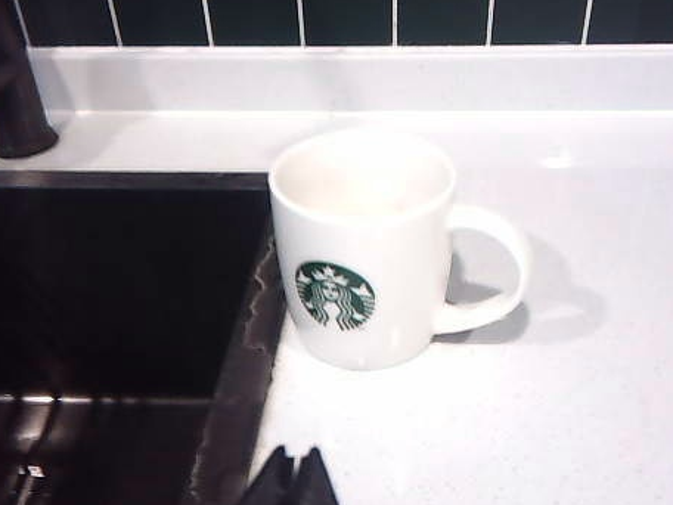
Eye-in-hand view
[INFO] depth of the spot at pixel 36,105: 52.8 cm
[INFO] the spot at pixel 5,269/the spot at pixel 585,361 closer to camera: The spot at pixel 585,361
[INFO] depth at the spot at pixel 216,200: 47.6 cm
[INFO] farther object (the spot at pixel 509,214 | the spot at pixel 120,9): The spot at pixel 120,9
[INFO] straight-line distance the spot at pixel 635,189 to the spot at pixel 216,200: 29.2 cm
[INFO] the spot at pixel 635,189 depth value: 45.5 cm
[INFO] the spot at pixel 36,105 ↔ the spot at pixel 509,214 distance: 36.9 cm
